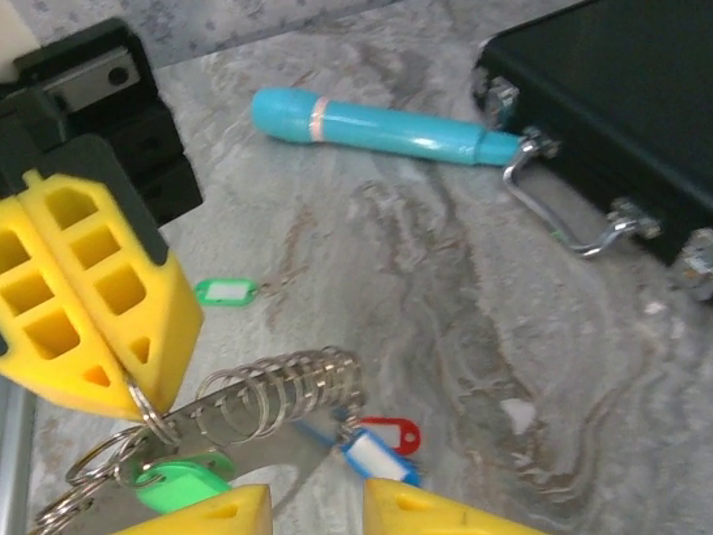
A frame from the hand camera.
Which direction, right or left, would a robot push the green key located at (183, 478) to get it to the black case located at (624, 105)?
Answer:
right
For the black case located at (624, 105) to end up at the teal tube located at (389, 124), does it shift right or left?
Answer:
left
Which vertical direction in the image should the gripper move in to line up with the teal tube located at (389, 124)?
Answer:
up
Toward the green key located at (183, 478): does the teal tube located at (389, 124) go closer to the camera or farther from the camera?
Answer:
closer
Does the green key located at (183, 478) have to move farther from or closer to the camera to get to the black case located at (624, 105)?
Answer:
farther
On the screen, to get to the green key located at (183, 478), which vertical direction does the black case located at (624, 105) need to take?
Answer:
down
